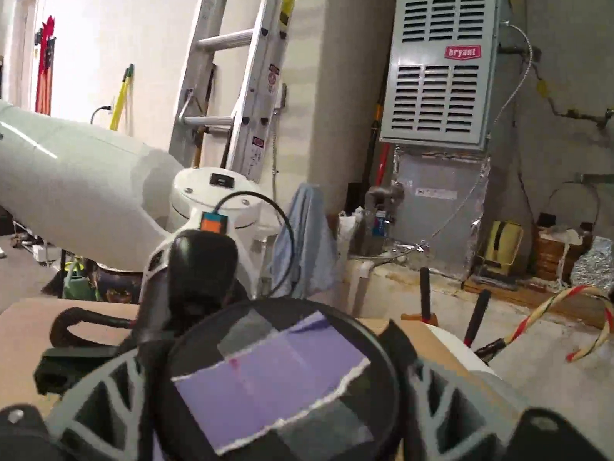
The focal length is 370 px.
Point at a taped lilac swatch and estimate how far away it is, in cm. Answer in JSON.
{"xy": [248, 395], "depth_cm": 9.2}
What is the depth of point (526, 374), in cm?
105.7
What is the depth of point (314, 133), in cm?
147.5
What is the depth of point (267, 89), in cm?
125.2
